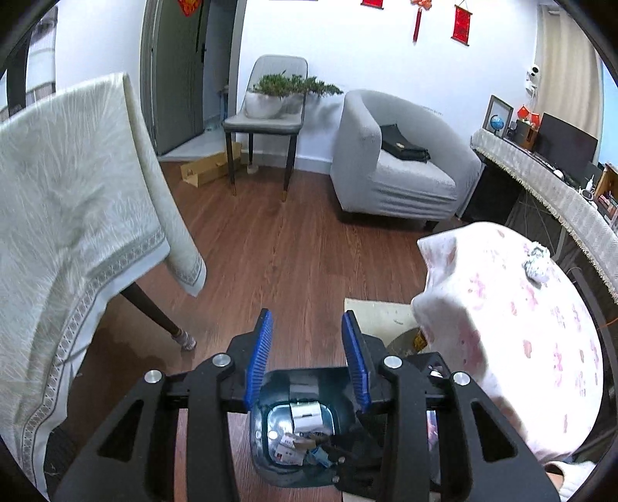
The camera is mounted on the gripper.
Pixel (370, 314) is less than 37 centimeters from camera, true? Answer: no
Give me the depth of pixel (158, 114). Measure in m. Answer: Somewhere near 1.489 meters.
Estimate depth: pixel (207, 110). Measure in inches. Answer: The camera is 89.1 inches from pixel (207, 110).
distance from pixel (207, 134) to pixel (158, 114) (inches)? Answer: Just about 30.0 inches.
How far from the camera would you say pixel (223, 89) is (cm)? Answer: Depth: 239.1 centimeters.
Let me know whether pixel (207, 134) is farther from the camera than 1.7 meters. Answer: yes
